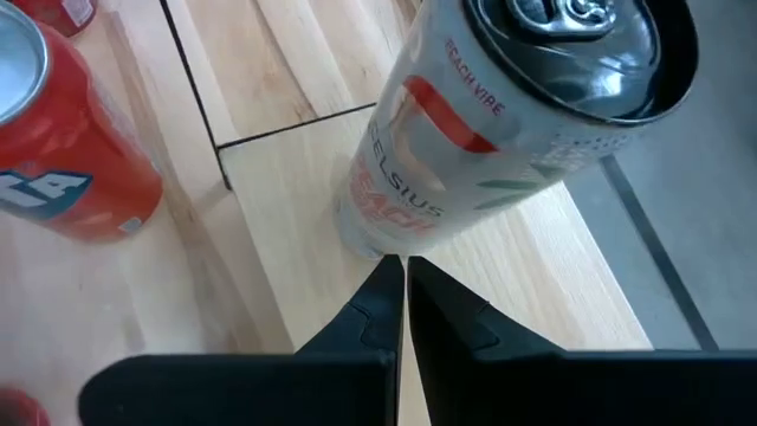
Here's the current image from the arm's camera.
Should the camera swing left or right to carry the red can at (x=79, y=178) away from the centre of the view?
Answer:
Right.
If the aim is to nudge the red can at (x=79, y=178) so it ends up further from the silver canned beverage at (x=532, y=82), should the gripper contact the red can at (x=79, y=178) on its right or left side from the camera's perspective?
Answer:
Right.
If air were blown at the silver canned beverage at (x=532, y=82) from the photo's middle outward, which way would the silver canned beverage at (x=532, y=82) be pushed, left or right?
Answer:
Right.
Should the photographer's focus distance for the red can at (x=79, y=178) be set farther or nearer compared with that for the silver canned beverage at (x=532, y=82)?
Answer:
Farther.
